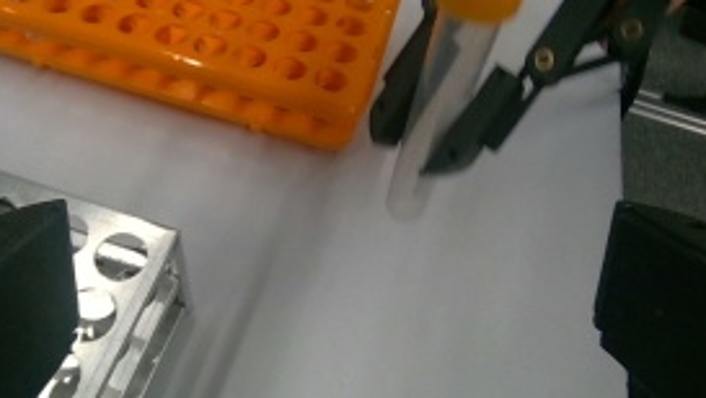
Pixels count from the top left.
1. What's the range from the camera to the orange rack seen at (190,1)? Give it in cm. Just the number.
30.9
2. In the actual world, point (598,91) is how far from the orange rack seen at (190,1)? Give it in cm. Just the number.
27.1
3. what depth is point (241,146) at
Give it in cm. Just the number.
31.9
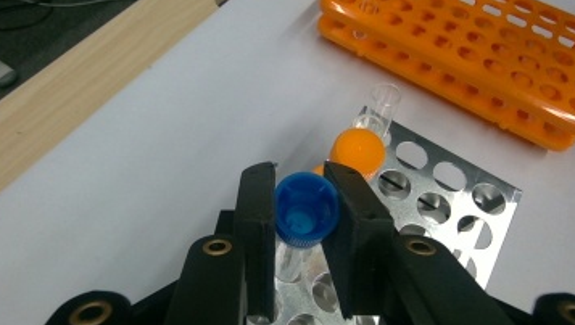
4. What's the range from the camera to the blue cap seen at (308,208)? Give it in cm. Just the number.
9.4
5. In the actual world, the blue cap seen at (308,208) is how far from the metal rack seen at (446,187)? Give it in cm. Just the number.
13.7
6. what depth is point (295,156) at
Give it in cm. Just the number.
28.6
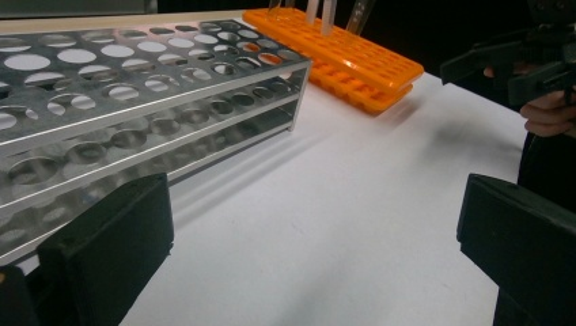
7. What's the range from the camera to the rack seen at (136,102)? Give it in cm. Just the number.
15.1
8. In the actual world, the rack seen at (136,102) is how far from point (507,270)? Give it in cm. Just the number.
16.3
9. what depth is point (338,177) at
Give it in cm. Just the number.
26.0
